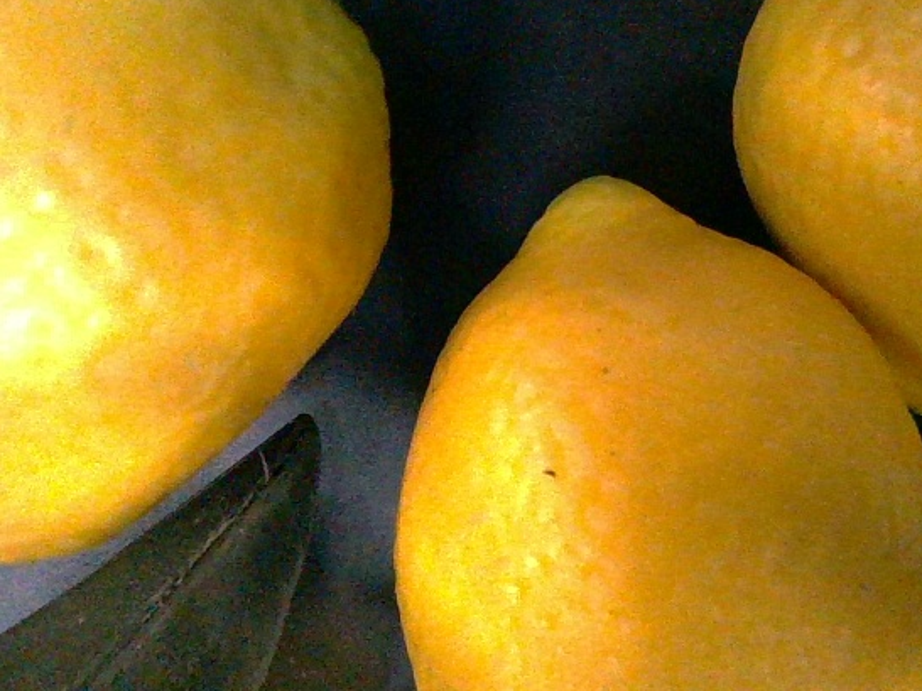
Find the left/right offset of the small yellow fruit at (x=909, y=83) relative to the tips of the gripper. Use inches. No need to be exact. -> 1 to the right
